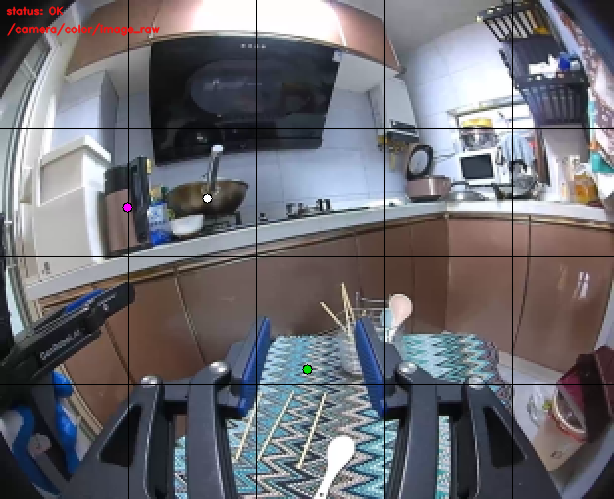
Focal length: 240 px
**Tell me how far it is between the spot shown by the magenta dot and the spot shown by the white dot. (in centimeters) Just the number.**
27.2

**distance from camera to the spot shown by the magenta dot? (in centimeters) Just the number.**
49.0

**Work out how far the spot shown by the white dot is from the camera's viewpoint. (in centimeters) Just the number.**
69.6

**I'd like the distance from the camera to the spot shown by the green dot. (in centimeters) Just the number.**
53.0

